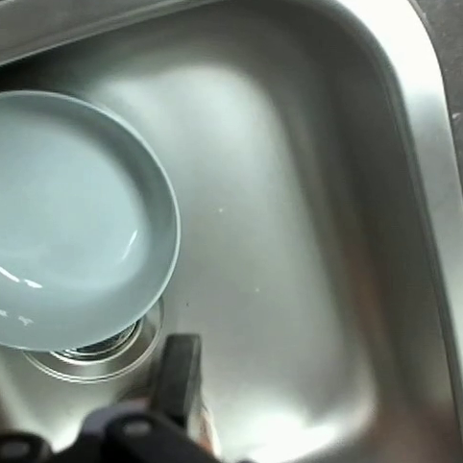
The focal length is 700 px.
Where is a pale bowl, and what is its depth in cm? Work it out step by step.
Pixel: (35, 221)
Opposite edges: (36, 91), (36, 352)
Span in pixels = 352 − 91 = 261 px
Physical span ≈ 18.1 cm
Distance from the camera = focal length × physical span ÷ span in pixels = 700 × 18.1 ÷ 261 = 48.5 cm
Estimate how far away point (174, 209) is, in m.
0.511
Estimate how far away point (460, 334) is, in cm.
45.4
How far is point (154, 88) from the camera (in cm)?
50.1
